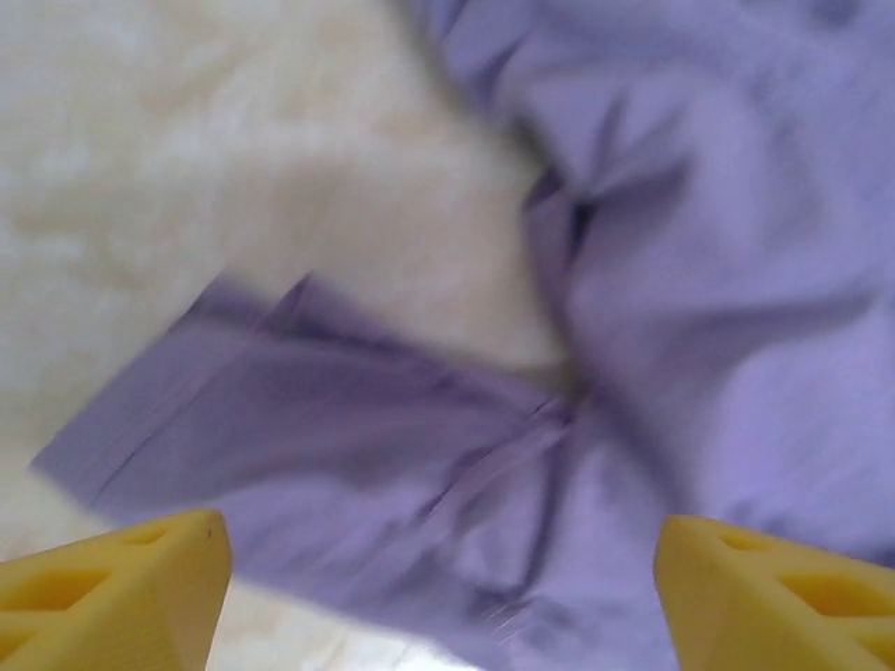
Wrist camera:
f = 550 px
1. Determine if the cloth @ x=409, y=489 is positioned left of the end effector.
yes
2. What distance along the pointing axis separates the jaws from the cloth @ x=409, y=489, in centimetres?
6.5 centimetres
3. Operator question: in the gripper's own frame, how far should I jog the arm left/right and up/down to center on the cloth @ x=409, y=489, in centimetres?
left 1.0 centimetres, down 4.6 centimetres
